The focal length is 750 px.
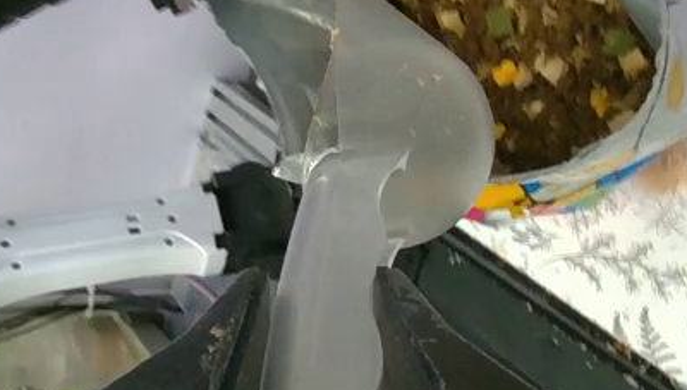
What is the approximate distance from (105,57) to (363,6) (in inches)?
26.36

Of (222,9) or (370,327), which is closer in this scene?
(370,327)

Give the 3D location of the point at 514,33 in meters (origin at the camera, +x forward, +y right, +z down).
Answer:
(0.392, 0.090, -0.085)

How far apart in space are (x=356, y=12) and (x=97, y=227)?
0.40m

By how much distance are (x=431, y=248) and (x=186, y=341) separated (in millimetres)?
523

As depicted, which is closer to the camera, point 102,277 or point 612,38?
point 612,38

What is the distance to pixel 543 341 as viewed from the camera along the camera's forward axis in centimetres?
52.7

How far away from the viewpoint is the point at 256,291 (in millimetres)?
126

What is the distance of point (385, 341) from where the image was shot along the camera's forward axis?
4.72 inches

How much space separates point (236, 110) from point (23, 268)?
380 mm

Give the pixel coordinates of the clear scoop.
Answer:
[390,136]

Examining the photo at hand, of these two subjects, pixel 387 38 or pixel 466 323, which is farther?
pixel 466 323

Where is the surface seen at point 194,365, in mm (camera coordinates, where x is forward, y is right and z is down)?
(92, -18, 21)

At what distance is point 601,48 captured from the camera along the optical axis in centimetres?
36.9

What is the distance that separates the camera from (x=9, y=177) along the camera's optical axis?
2.650ft

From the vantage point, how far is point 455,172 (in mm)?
195

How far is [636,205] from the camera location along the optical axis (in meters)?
0.48

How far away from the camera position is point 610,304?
0.49 meters
